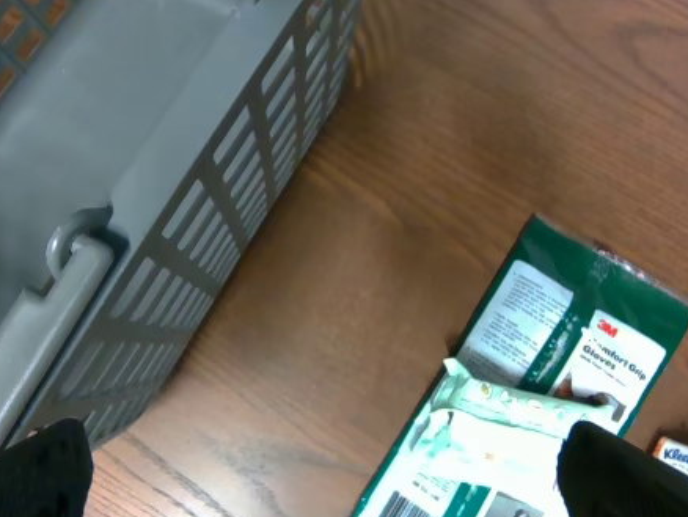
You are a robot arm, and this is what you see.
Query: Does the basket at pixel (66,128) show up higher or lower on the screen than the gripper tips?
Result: higher
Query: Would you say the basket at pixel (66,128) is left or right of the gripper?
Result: left
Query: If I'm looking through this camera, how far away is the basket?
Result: approximately 41 cm
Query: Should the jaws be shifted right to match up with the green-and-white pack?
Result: yep
